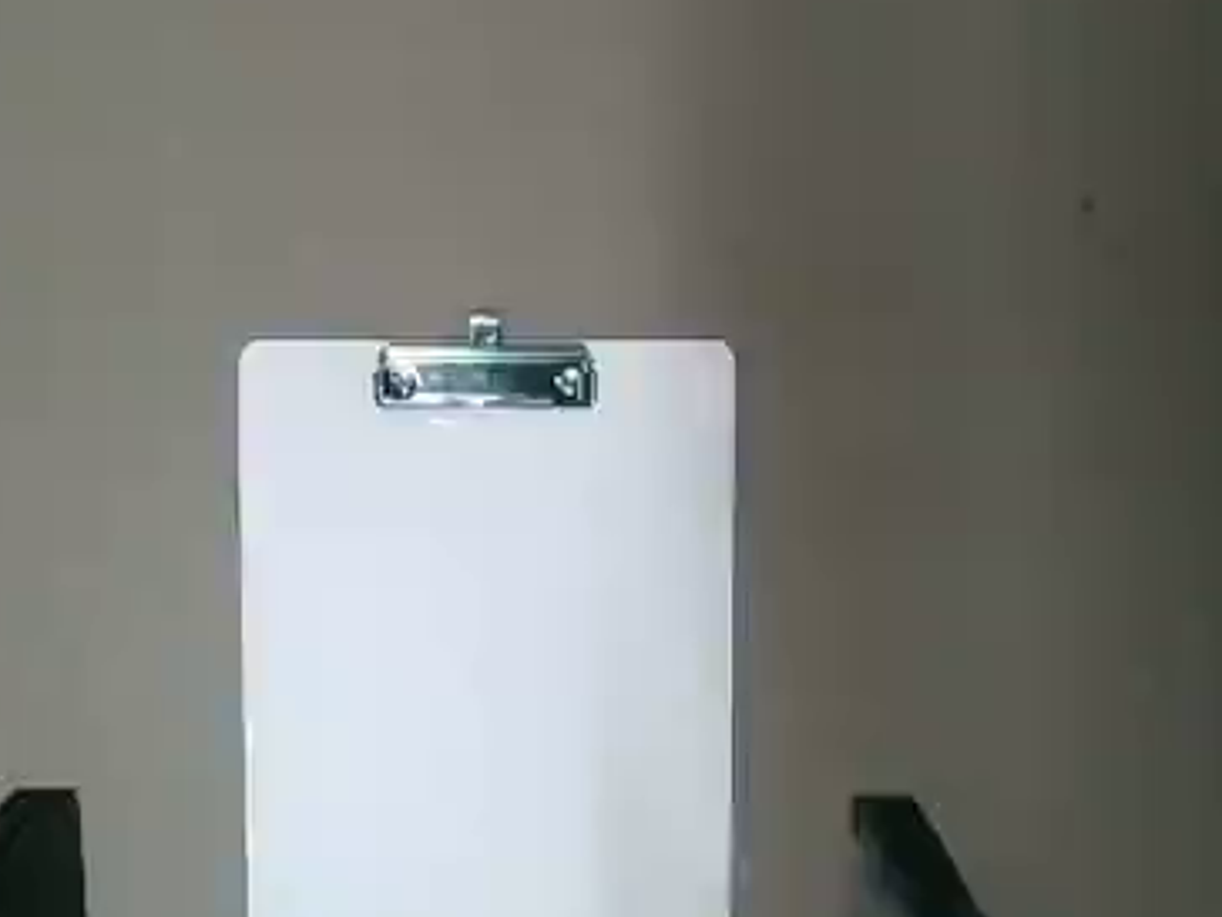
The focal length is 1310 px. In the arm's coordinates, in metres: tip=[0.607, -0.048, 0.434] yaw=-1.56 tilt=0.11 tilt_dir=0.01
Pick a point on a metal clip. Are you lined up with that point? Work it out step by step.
Metal clip: pixel (481, 371)
Going straight down, the gripper lands at: (541, 483)
Gap right in the picture ≈ -0.026 m
Gap up in the picture ≈ 0.051 m
Picture right, in the arm's axes = (cos(yaw), sin(yaw)) = (cos(-1.56), sin(-1.56)) = (0.011, -1.000)
Picture up, in the arm's axes = (-sin(yaw), cos(yaw)) = (1.000, 0.011)
Move = gap right × picture right + gap up × picture up = -0.026 × (0.011, -1.000) + 0.051 × (1.000, 0.011) = (0.051, 0.027) m
Target = tip + move = (0.607, -0.048) + (0.051, 0.027) = (0.658, -0.021) m
Length of the move = √(0.051² + 0.027²) = 0.058 m
Lined up (within 0.02 m)? 0.058 ≥ 0.02, so no
